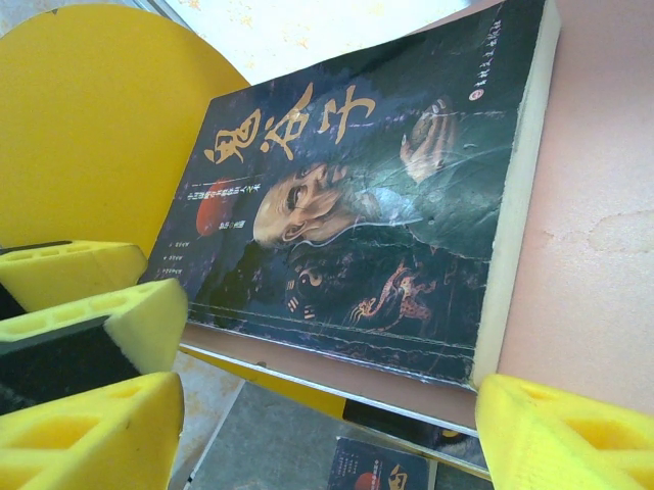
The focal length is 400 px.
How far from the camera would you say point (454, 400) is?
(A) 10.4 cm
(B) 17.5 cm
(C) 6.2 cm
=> A
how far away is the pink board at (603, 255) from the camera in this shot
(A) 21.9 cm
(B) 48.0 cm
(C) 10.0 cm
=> C
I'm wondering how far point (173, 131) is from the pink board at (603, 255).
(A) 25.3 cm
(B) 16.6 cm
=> A
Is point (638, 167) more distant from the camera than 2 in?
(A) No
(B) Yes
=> B
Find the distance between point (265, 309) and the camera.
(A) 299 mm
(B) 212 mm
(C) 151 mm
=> C
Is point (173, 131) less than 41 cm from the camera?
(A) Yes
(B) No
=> A
